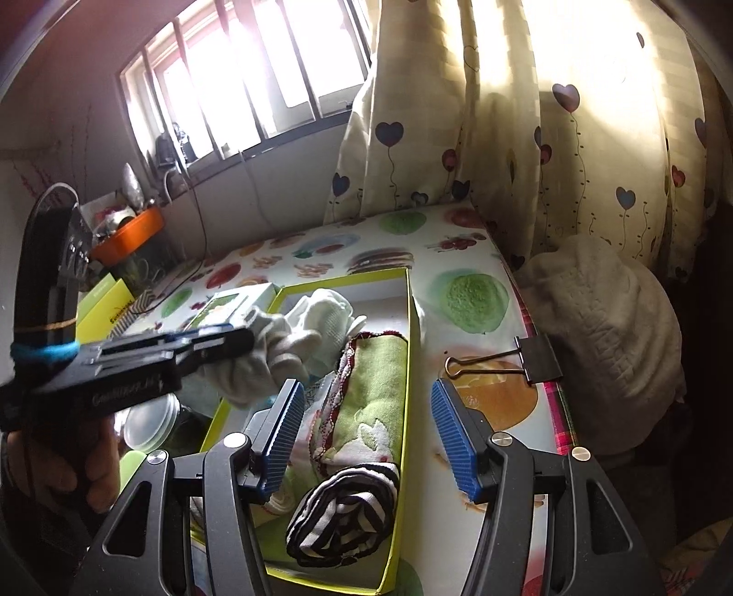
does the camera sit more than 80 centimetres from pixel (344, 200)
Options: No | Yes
No
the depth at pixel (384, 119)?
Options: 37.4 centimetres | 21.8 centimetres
37.4 centimetres
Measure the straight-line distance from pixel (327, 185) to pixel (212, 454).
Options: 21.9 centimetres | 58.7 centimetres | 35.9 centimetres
58.7 centimetres
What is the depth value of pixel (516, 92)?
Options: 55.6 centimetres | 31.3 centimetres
31.3 centimetres
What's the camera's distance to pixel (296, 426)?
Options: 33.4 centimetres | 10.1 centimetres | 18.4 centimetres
10.1 centimetres
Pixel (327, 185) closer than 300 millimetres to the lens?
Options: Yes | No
No
